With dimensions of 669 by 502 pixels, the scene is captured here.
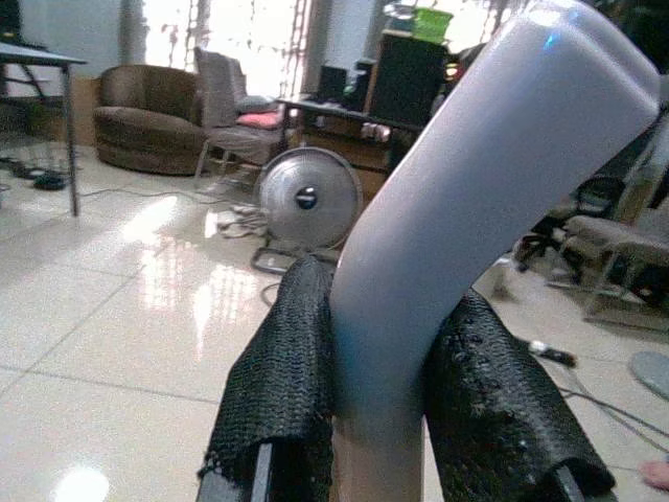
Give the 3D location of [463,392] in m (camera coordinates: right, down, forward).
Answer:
(0.019, 0.021, 0.063)

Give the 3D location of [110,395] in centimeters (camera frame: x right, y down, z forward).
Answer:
(-51.1, 33.3, 95.3)

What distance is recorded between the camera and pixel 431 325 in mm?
70

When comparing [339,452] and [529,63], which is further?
[339,452]

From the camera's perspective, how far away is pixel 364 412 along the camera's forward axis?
3.06 inches

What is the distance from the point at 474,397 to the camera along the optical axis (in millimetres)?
60

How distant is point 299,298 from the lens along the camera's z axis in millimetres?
77

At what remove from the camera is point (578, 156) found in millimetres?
62

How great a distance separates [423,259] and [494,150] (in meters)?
0.02

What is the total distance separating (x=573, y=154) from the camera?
6.2 centimetres

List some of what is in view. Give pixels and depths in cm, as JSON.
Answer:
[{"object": "pale dustpan handle", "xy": [460, 209], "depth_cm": 6.4}]

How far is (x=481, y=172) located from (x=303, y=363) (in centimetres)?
3.9

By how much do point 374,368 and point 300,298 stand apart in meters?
0.02

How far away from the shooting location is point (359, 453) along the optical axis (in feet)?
0.27

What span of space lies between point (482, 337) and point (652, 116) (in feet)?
0.14

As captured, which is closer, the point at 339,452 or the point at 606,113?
the point at 606,113

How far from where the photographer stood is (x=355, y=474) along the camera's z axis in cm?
8.6
